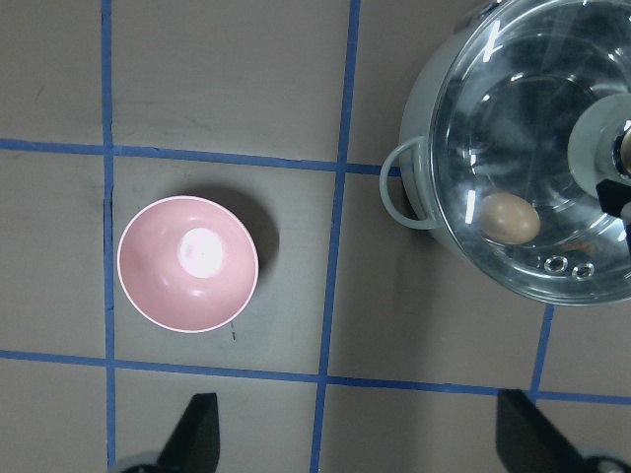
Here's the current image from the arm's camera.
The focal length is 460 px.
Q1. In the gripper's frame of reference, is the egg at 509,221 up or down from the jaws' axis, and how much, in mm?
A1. up: 47 mm

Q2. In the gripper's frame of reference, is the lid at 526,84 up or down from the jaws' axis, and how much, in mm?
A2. up: 166 mm

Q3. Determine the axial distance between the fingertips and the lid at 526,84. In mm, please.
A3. 255 mm

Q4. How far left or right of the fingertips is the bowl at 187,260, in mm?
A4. left: 150 mm

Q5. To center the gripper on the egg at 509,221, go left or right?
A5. right

